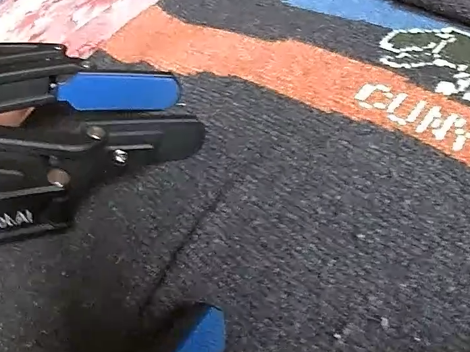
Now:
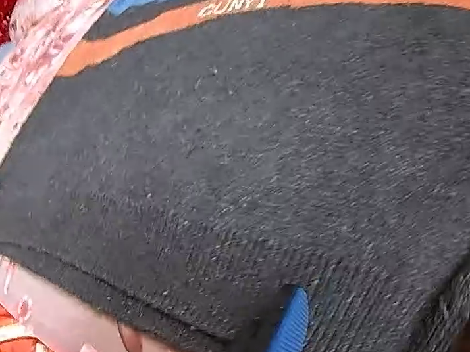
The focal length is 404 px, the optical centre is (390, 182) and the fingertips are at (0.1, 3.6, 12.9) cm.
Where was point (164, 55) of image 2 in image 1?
[277, 151]
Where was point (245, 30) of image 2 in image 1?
[452, 215]
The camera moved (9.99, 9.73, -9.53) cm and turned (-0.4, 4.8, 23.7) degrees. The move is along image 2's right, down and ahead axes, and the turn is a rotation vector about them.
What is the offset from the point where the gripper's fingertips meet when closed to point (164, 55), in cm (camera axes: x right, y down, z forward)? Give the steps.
Match in image 1: (277, 151)
Lens distortion: too large to triangulate
Depth by eye ≈ 22.5 cm
Right of the camera ≈ -14.8 cm
Down from the camera ≈ -8.4 cm
Offset = (right, down, depth) - fingertips = (-14.8, -8.4, 22.5) - (0.1, 3.6, 12.9) = (-14.9, -12.0, 9.6) cm
Is that point where the fingertips would close? no
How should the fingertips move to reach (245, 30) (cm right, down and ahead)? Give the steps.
Match in image 1: (452, 215)
Lens distortion: too large to triangulate
Depth by eye ≈ 21.6 cm
Right of the camera ≈ -8.6 cm
Down from the camera ≈ -9.0 cm
Offset = (right, down, depth) - fingertips = (-8.6, -9.0, 21.6) - (0.1, 3.6, 12.9) = (-8.7, -12.6, 8.7) cm
Is that point where the fingertips would close? no
